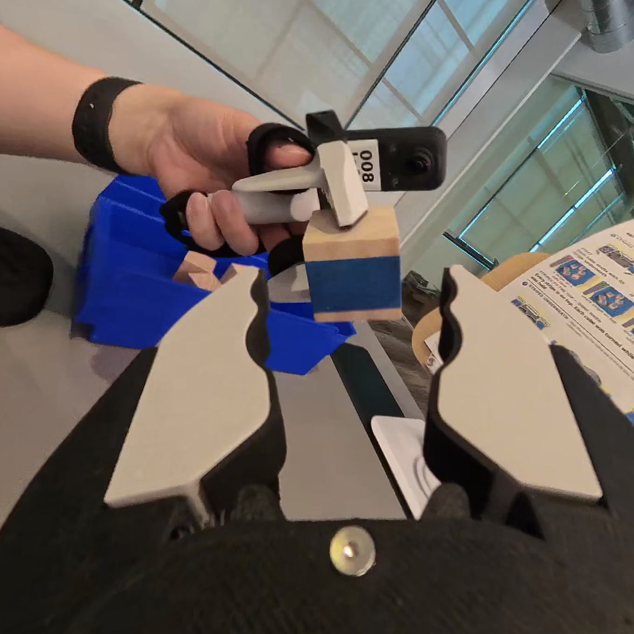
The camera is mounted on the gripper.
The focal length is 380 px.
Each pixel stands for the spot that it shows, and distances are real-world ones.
distance from the spot at pixel [226, 46] to the spot at pixel [471, 409]: 297.2 cm
the spot at pixel [24, 365] z distance from camera: 33.6 cm
farther object (the spot at pixel [96, 74] | the spot at pixel [266, 468]): the spot at pixel [96, 74]
the spot at pixel [523, 471] camera range: 6.3 cm
nearest to cam (the spot at pixel [471, 409]|the spot at pixel [230, 21]): the spot at pixel [471, 409]
Euclidean the spot at pixel [230, 21]–the spot at pixel [523, 471]: 296.8 cm
the spot at pixel [226, 46] range from camera: 237.6 cm
